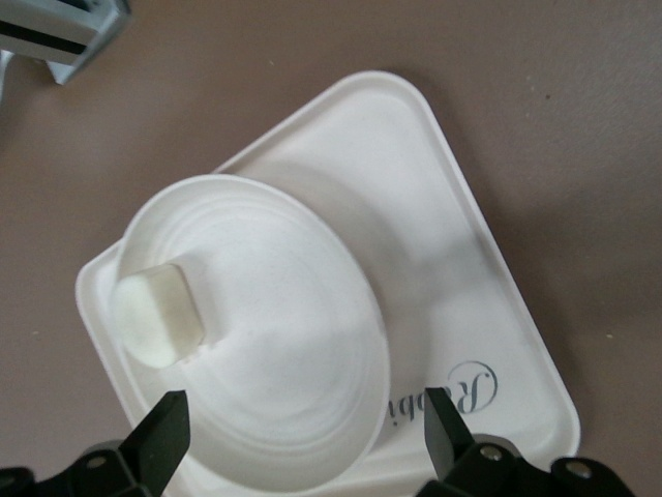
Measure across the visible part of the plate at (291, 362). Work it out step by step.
Physical span: about 18.6 cm
Opposite edges: (140, 209), (359, 458)
Span in pixels = sqrt((359 - 140)^2 + (458 - 209)^2) = 332 px
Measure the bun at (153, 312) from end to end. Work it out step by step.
Physical span: about 5.9 cm
Opposite edges: (138, 271), (173, 363)
Span in pixels = sqrt((173 - 138)^2 + (363 - 271)^2) = 98 px
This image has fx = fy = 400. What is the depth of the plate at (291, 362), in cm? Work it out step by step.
Depth = focal length * physical span / span in pixels = 400 * 18.6 / 332 = 22.4 cm
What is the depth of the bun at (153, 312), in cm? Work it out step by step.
Depth = focal length * physical span / span in pixels = 400 * 5.9 / 98 = 24.1 cm
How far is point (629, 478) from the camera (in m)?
0.186
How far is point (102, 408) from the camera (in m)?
0.348
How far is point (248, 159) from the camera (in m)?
0.233
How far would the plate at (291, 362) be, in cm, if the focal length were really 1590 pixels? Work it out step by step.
Depth = focal length * physical span / span in pixels = 1590 * 18.6 / 332 = 89.1 cm
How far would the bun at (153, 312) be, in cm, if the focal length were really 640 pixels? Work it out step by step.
Depth = focal length * physical span / span in pixels = 640 * 5.9 / 98 = 38.5 cm
